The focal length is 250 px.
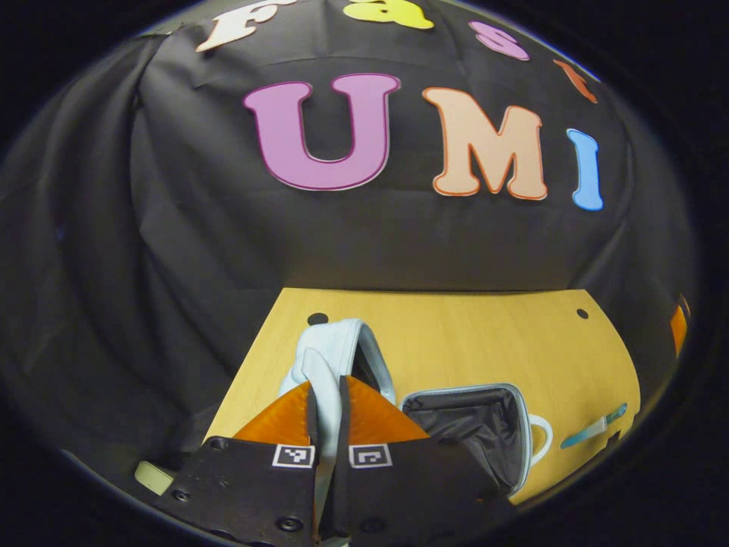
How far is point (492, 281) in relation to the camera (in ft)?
2.107

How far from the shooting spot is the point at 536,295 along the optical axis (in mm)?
652

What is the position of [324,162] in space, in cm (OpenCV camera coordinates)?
(-7.6, -26.2, 45.3)

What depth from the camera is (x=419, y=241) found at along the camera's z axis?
22.69 inches

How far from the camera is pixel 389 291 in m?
0.672

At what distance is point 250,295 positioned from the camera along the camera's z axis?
668mm

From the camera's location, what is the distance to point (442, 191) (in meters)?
0.491

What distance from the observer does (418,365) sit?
1.513 feet

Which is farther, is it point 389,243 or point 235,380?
point 389,243

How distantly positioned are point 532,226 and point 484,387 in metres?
0.482

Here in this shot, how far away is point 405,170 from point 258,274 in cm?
48.8

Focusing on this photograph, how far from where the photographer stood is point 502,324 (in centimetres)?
55.8

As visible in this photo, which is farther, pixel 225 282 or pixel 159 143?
pixel 225 282

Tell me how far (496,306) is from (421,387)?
36.6cm

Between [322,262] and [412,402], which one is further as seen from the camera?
[322,262]

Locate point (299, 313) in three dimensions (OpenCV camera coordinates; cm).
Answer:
(-16.2, 11.4, 58.8)

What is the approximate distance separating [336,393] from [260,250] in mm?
552

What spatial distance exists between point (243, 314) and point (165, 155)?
598mm

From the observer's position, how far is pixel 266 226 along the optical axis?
1.778 ft

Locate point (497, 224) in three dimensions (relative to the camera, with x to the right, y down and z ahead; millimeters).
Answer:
(340, -140, 542)

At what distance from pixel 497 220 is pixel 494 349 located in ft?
1.153
